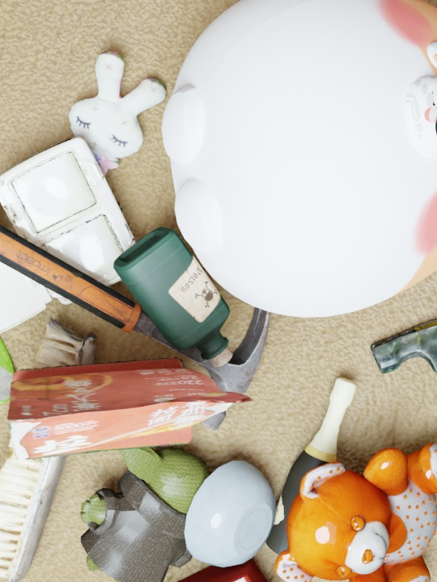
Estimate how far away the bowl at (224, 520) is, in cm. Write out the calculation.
Endpoints: (231, 460), (231, 566)
Physical size ~ 10.2 cm
Size in the image = 566 - 460 = 106 px
Focal length ~ 740 px
Distance = focal length * physical size / size in the image = 740 * 10.2 / 106 = 71.2 cm
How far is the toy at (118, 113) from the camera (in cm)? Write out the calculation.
Endpoints: (152, 78), (103, 172)
Physical size ~ 10.4 cm
Size in the image = sqrt((152 - 103)**2 + (172 - 78)**2) = 106 px
Distance = focal length * physical size / size in the image = 740 * 10.4 / 106 = 72.6 cm
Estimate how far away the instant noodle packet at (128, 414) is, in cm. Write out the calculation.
Endpoints: (6, 417), (249, 398)
Physical size ~ 19.0 cm
Size in the image = sqrt((249 - 6)**2 + (417 - 398)**2) = 244 px
Distance = focal length * physical size / size in the image = 740 * 19.0 / 244 = 57.6 cm
